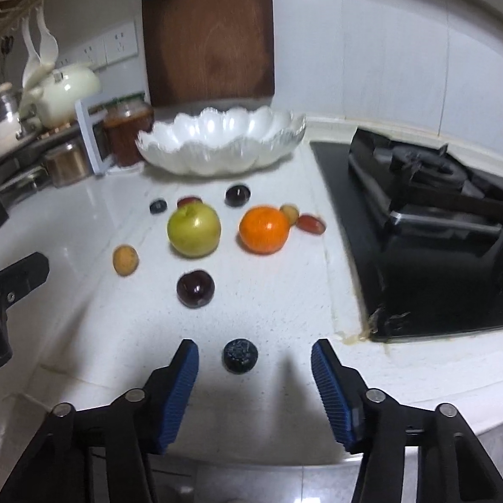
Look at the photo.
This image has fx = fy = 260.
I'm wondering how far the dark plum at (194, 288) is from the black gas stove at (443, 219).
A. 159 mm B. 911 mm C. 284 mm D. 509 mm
C
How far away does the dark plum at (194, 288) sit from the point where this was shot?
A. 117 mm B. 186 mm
B
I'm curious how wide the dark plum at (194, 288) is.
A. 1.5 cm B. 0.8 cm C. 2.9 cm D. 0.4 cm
C
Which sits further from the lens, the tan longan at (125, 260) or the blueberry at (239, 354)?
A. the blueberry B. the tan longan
B
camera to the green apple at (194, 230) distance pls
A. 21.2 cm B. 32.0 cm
A
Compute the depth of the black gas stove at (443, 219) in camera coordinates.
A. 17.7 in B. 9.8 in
B
